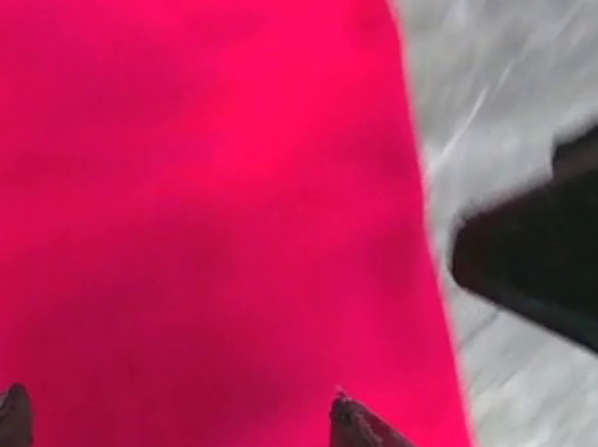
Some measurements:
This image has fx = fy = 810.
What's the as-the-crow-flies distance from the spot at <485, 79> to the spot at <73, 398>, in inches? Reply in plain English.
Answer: The distance separating the spot at <485, 79> and the spot at <73, 398> is roughly 7.6 inches.
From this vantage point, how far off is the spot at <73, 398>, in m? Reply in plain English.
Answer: In this image, the depth of the spot at <73, 398> is roughly 0.198 meters.
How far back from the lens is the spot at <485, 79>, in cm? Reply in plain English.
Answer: The distance from the camera to the spot at <485, 79> is 31.1 centimeters.
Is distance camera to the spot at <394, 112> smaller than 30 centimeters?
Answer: yep
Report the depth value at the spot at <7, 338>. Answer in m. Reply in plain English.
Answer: In camera coordinates, the spot at <7, 338> has a depth of 0.191 meters.
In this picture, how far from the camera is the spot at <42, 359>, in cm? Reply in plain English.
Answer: The camera sees the spot at <42, 359> at a depth of 19.5 centimeters.
